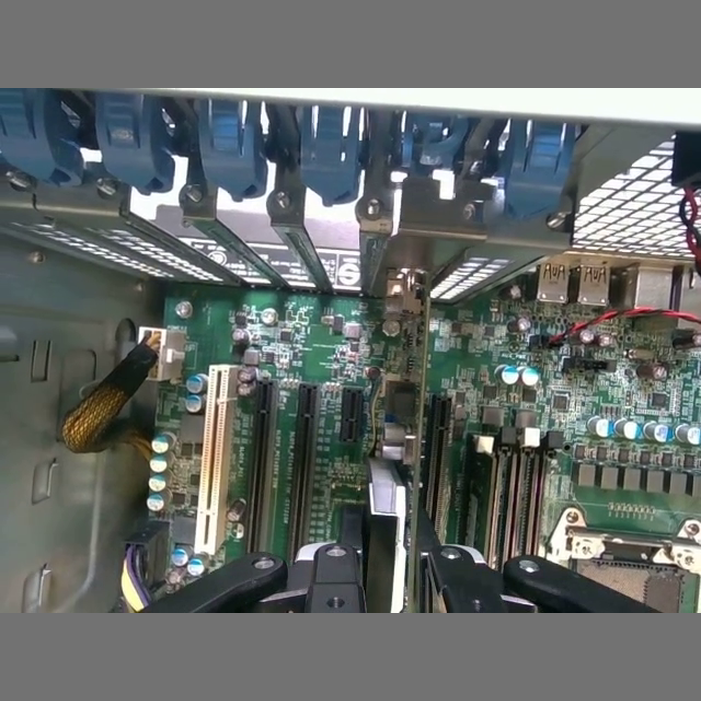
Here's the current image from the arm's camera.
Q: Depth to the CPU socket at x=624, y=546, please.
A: About 200 millimetres
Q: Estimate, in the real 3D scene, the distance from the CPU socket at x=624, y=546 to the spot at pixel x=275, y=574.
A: About 183 millimetres
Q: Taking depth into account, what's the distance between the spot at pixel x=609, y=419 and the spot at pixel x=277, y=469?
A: About 158 millimetres
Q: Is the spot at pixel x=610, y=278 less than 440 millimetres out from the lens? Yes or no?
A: Yes
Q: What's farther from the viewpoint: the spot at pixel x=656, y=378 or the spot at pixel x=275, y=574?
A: The spot at pixel x=656, y=378
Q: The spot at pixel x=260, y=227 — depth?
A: About 111 millimetres
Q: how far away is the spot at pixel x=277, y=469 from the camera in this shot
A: About 208 millimetres
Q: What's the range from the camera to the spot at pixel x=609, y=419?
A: About 199 millimetres
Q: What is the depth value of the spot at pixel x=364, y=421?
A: About 206 millimetres
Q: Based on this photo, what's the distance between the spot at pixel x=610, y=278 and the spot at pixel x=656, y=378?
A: About 51 millimetres
